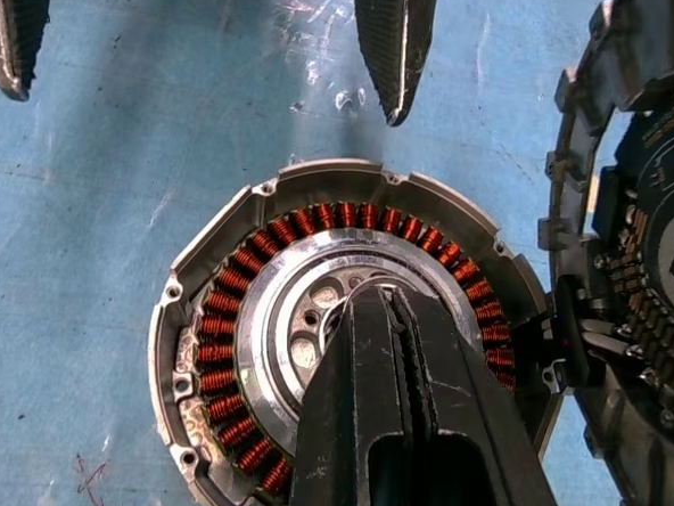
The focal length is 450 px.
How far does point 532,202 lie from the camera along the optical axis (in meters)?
0.168

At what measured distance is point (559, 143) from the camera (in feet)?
0.333

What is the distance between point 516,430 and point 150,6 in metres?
0.183

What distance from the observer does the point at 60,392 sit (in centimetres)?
11.0

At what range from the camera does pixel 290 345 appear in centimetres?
10.2

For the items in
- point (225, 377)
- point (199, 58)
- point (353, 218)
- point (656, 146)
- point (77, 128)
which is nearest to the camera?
point (656, 146)

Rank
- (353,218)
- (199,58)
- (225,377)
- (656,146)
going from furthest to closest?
(199,58) > (353,218) > (225,377) > (656,146)

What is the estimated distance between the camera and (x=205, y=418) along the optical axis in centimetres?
9.6

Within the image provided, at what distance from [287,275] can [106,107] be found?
0.089 meters

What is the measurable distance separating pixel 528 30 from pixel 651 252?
0.572ft

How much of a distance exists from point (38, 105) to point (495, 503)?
0.531ft

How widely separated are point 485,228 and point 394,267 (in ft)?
0.092

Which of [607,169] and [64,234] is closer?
[607,169]

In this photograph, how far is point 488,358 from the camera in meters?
0.110

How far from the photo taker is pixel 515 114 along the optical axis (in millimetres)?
186

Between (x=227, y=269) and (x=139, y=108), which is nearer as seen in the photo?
(x=227, y=269)

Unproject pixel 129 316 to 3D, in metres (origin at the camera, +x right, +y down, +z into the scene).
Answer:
(-0.056, 0.017, 0.121)

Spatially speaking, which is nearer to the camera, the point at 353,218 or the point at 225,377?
the point at 225,377

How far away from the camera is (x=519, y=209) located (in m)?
0.165

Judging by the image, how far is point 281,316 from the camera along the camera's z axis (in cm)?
10.4

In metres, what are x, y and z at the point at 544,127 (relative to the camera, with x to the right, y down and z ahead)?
(0.087, -0.052, 0.188)

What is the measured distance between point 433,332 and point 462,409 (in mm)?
17

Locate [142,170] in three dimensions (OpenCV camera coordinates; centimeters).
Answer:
(-6.0, -2.5, 13.9)
